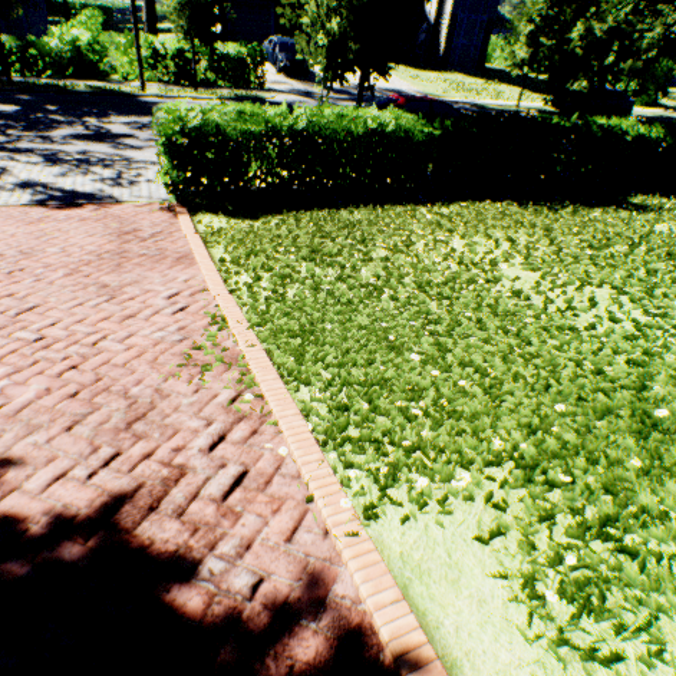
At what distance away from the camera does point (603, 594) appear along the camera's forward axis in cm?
233

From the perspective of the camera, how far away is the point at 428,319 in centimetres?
502

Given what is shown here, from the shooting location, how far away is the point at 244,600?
2.36m

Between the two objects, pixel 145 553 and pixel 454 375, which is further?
pixel 454 375

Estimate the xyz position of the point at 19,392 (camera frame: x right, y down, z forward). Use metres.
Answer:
(-2.52, 0.43, 3.63)

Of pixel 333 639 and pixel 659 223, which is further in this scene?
pixel 659 223

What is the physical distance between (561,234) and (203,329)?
669cm

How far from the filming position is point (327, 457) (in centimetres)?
324

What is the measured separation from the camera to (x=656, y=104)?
34.3 meters

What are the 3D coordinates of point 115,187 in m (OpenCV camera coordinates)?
(-4.68, -3.18, 9.47)

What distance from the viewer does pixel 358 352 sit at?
442cm

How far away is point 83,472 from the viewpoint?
2975 millimetres

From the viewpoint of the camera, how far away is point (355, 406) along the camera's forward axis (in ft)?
11.8

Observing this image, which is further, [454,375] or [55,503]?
[454,375]

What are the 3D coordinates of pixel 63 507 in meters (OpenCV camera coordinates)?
(-1.62, 1.00, 2.75)

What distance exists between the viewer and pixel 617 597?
7.74ft

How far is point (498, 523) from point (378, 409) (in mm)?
1180

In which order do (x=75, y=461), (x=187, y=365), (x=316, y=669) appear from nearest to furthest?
(x=316, y=669), (x=75, y=461), (x=187, y=365)

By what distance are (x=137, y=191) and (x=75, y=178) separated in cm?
145

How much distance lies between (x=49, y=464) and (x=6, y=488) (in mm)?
255

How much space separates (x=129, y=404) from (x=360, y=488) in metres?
1.93

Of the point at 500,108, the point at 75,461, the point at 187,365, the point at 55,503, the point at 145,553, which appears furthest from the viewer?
the point at 500,108

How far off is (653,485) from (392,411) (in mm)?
1664
